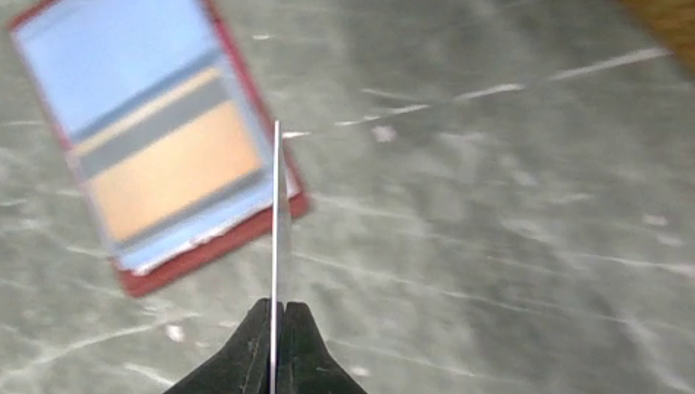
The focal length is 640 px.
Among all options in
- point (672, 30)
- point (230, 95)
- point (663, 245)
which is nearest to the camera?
point (672, 30)

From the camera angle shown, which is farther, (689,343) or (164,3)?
(164,3)

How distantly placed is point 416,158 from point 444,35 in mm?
57

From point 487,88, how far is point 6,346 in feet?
0.924

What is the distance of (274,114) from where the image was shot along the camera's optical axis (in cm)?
30.7

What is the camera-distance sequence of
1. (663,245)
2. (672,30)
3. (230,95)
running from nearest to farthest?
(672,30)
(663,245)
(230,95)

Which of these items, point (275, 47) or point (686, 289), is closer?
point (686, 289)

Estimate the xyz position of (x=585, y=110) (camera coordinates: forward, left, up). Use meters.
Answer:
(0.285, -0.103, 0.037)

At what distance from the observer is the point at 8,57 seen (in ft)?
1.091

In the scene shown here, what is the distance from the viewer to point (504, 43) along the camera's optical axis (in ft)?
0.955

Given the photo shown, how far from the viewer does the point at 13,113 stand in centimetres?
33.1

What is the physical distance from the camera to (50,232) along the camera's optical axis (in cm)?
32.6

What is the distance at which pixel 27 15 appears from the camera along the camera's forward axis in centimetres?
32.4

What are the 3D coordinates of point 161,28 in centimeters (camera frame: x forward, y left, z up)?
(31.0, 9.1, 8.2)

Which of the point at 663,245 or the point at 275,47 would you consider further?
the point at 275,47

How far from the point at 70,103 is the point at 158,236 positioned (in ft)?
0.274

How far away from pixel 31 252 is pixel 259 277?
0.421ft

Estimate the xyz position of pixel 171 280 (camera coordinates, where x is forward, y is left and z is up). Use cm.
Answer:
(31.1, 8.8, -4.2)

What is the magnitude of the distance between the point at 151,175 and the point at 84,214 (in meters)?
0.050

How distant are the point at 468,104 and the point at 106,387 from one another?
9.04 inches

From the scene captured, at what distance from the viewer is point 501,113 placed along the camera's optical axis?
290mm

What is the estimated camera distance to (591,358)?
0.922ft

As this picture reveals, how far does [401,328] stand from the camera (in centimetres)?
29.4
